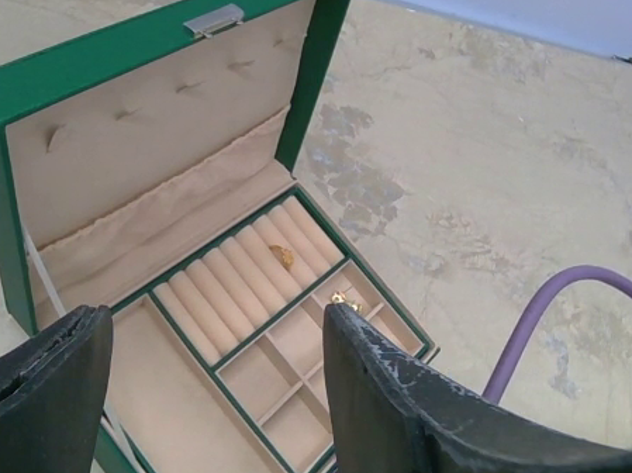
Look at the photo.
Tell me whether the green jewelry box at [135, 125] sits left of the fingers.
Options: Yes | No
Yes

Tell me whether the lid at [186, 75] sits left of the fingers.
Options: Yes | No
Yes

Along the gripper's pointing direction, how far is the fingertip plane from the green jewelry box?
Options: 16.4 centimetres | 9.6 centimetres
16.4 centimetres

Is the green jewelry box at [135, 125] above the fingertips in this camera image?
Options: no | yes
yes

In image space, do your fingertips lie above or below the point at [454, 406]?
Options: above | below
above

